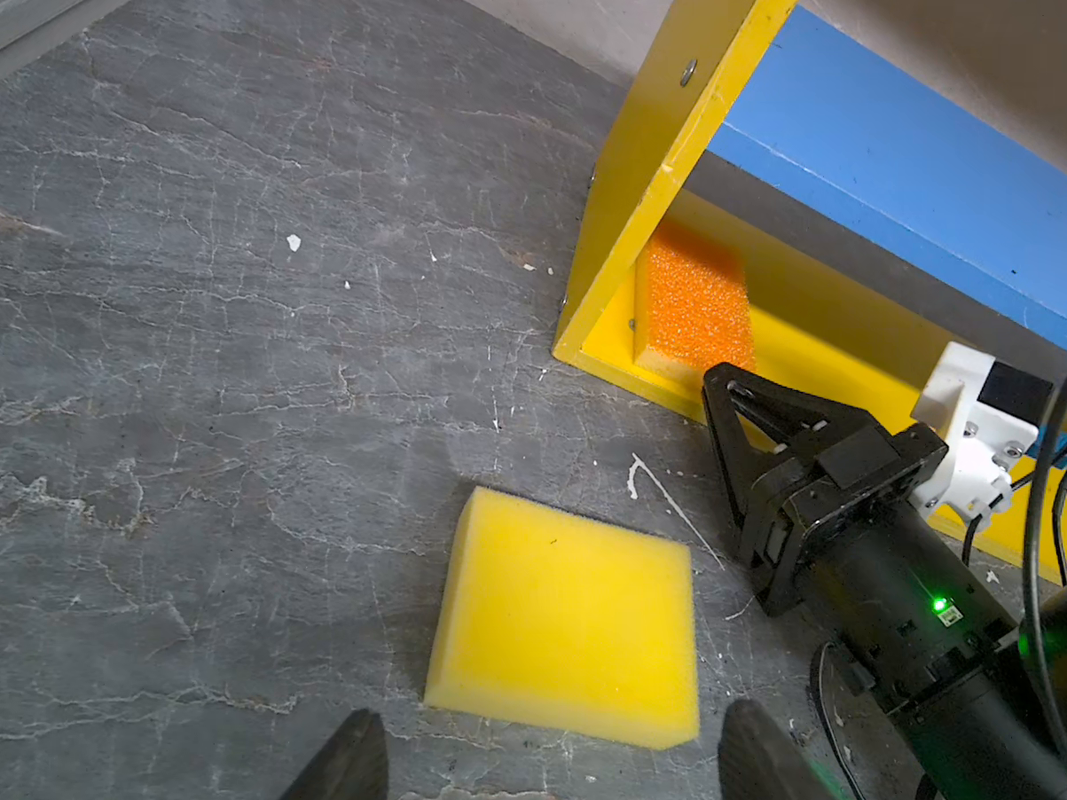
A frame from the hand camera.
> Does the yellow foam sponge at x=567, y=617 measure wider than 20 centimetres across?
nope
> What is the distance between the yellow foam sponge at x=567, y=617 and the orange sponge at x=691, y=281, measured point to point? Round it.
22 centimetres
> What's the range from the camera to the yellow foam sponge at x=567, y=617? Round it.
22 centimetres
